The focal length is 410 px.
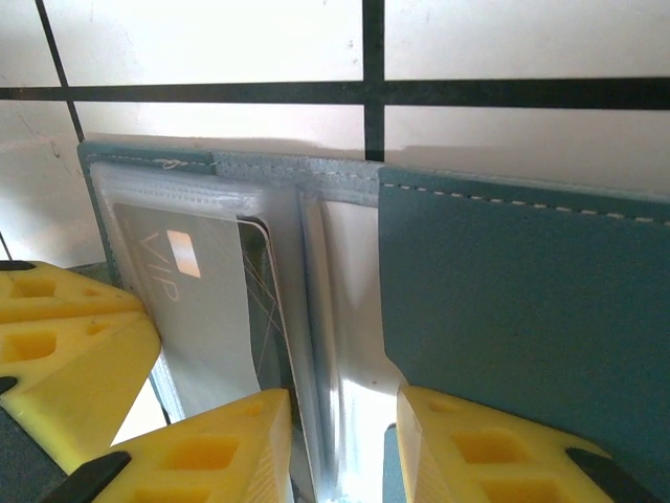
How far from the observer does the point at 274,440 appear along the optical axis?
0.246 feet

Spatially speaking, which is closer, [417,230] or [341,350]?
[417,230]

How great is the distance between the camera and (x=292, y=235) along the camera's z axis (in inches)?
3.24

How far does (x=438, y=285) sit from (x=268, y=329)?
3.8cm

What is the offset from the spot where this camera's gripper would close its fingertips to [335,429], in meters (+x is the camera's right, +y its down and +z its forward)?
(-0.002, 0.010, 0.014)

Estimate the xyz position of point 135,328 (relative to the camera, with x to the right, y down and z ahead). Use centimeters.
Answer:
(-5.5, 2.0, 11.3)

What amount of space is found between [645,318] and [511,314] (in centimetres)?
1.8

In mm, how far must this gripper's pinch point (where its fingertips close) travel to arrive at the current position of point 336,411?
12

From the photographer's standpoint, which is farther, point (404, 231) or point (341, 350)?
point (341, 350)

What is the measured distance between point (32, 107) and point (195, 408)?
111 mm

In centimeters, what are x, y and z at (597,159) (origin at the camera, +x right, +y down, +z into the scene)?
(3.6, -1.3, 5.7)

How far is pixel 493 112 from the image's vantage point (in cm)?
6.2

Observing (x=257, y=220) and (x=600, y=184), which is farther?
(x=257, y=220)

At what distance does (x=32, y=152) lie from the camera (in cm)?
14.5

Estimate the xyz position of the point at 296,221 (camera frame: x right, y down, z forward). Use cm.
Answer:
(-0.8, -0.7, 8.3)

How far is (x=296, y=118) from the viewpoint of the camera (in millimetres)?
81

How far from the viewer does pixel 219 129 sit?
93 mm

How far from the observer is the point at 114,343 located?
0.345ft

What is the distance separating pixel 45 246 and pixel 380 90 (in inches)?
6.59

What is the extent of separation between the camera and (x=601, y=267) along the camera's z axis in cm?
5.9

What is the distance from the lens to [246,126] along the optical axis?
8.8cm

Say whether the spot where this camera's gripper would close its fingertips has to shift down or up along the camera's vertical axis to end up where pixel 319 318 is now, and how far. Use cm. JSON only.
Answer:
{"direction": "up", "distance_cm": 2.1}

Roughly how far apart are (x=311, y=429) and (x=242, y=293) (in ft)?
0.13

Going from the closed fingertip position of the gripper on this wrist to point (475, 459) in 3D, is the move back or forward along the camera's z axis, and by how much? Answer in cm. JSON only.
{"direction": "back", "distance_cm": 2.2}

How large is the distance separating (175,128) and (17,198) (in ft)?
0.38
